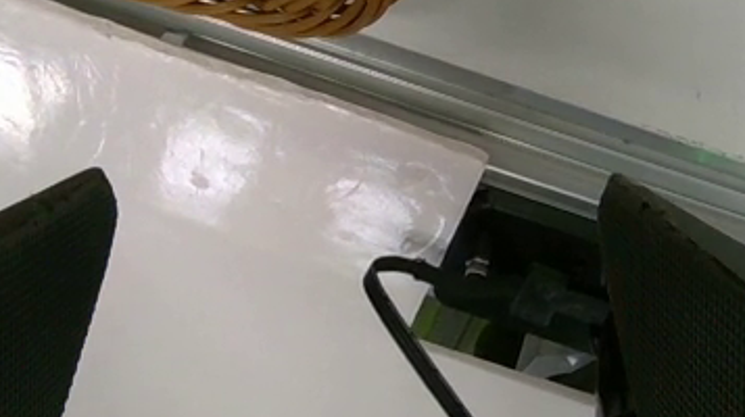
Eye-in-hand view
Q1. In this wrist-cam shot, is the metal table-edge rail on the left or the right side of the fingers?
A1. Right.

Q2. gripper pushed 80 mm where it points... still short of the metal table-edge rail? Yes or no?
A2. Yes.

